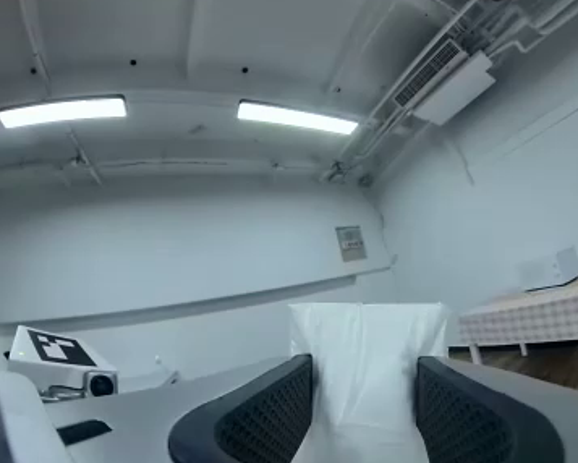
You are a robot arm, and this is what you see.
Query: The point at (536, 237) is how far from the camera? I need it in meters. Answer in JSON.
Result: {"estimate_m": 1.484}
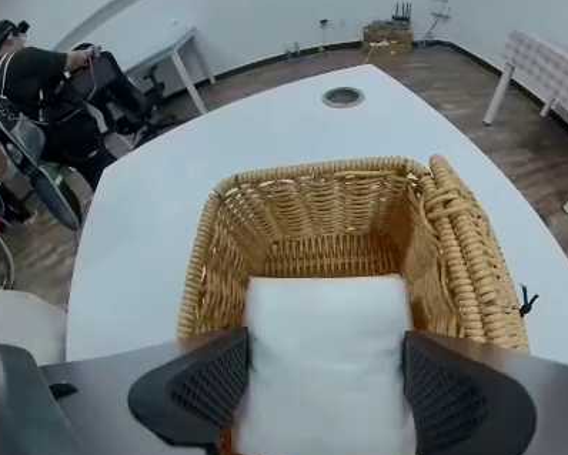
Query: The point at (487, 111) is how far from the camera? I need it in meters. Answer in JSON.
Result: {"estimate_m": 1.066}
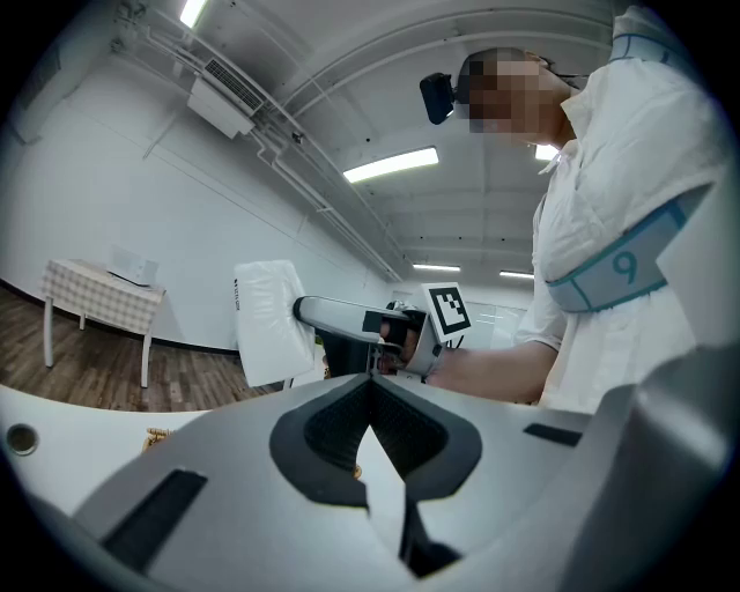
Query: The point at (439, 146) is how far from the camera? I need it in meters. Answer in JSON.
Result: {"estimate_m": 1.949}
